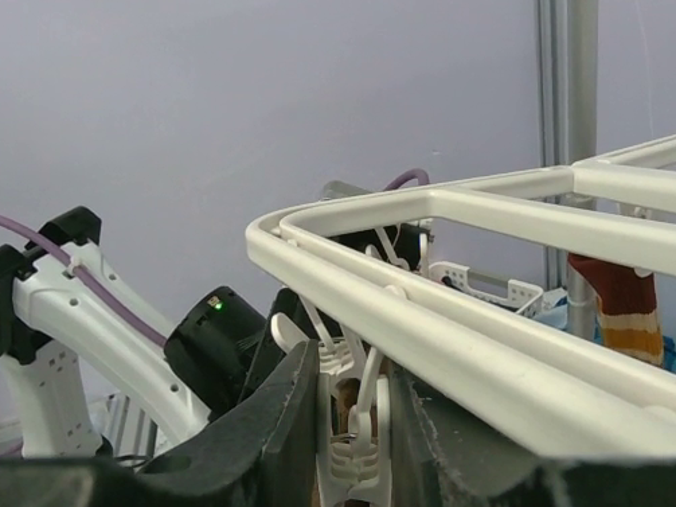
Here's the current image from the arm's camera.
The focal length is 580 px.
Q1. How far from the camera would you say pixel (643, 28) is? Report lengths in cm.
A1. 70 centimetres

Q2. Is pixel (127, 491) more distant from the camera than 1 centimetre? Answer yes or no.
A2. yes

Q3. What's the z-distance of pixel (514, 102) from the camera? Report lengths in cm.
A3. 91 centimetres

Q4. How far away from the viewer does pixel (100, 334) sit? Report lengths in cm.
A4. 40 centimetres

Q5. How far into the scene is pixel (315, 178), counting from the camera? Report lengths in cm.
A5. 90 centimetres

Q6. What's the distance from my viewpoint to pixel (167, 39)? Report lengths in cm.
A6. 79 centimetres

